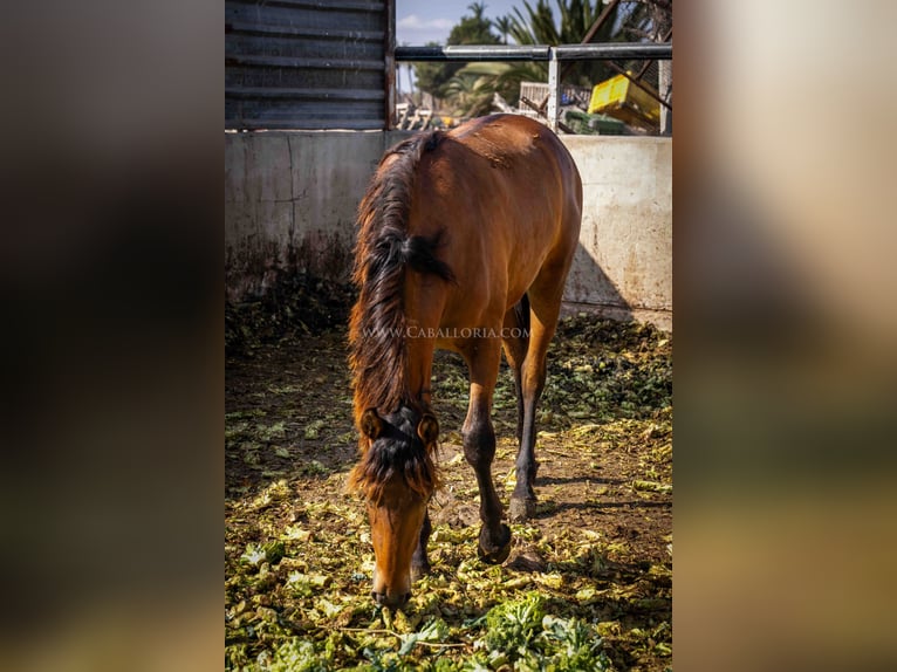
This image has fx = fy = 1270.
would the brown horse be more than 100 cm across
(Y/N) N
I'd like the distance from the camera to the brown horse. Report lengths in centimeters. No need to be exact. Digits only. 387
